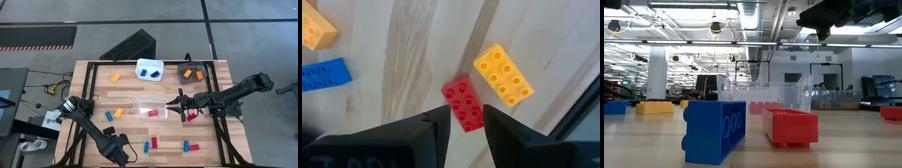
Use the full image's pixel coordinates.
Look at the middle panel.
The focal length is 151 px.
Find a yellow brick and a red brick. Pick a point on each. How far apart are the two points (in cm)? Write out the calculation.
Yellow brick: at (503, 74), depth ~ 16.2 cm
Red brick: at (462, 105), depth ~ 17.5 cm
Difference in the image plane ~ 5.5 cm
Depth difference = 17.5 - 16.2 = 1.3 cm
Straight-line distance = sqrt(difference in the image plane**2 + depth difference**2) = sqrt(5.5**2 + 1.3**2) = 5.7 cm
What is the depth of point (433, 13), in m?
0.168
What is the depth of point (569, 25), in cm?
15.3
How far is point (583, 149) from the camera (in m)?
0.035
